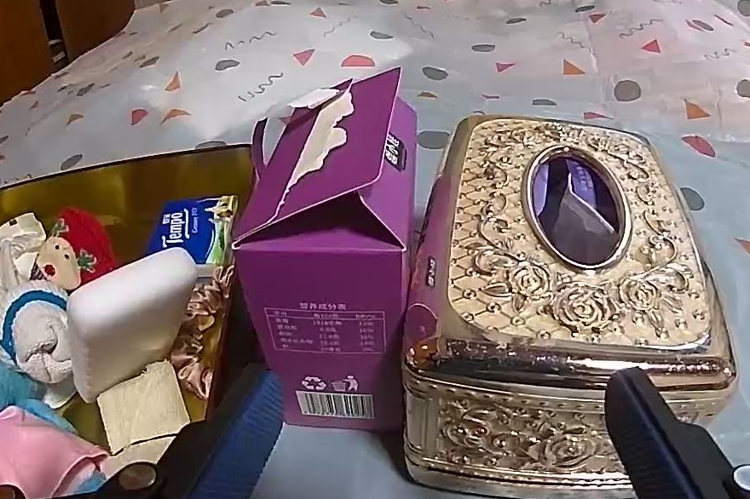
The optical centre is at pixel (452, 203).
Identify the purple pack and give its position relative to the camera as x, y, z in m, using the axes x right, y down, z forward.
(-0.040, 0.001, 0.174)
Find the blue plush elephant in the camera frame (x right, y down, z forward) and report its coordinates in m.
(-0.181, 0.106, 0.162)
